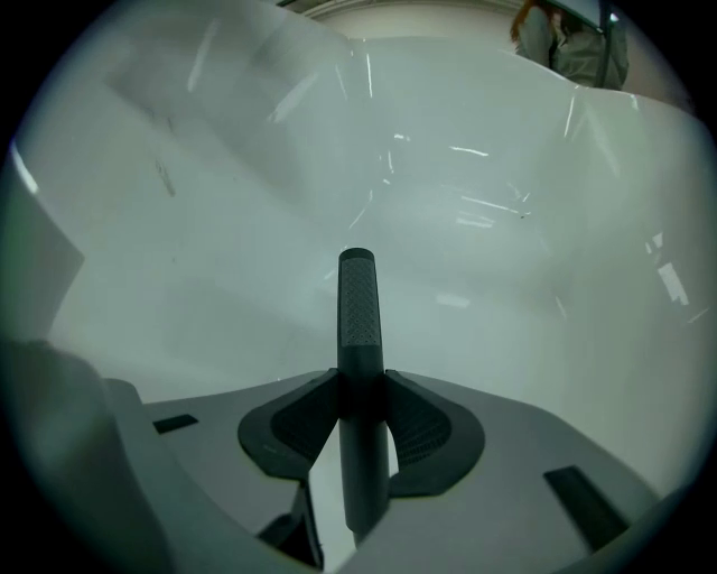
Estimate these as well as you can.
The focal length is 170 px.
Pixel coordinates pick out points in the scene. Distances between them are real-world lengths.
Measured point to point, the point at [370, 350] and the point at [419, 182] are 421 mm apart.
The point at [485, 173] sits 332 mm from the camera.
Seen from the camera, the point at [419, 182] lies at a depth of 363 mm.
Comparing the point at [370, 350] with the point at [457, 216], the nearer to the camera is the point at [370, 350].
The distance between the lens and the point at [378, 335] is 109 mm.
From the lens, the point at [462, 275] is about 333 mm away.
